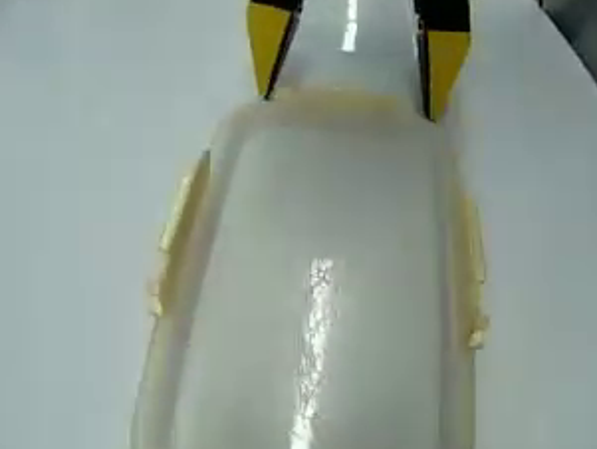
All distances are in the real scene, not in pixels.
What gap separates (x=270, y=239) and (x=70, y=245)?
92 mm

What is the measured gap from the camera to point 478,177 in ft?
0.600

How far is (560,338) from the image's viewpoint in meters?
0.134

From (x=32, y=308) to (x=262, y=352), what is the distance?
104 mm

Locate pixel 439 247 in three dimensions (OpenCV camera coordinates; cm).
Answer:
(5.5, 0.8, 15.9)

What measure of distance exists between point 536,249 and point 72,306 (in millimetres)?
194

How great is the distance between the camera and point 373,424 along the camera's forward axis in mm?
120

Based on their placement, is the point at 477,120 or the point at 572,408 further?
the point at 477,120

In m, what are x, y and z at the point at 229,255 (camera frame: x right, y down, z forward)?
(-0.027, 0.011, 0.161)

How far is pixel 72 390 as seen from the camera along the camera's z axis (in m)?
0.130

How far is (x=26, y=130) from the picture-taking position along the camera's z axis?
231 mm

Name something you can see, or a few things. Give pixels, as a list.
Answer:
- clear container (312, 318)

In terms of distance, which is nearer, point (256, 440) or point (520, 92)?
point (256, 440)

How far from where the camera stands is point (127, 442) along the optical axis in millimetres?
119

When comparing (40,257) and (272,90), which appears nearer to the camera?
(40,257)

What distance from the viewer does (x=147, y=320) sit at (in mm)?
146

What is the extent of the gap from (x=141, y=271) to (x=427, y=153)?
0.445 ft

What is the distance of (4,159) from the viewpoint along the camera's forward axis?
0.709 feet
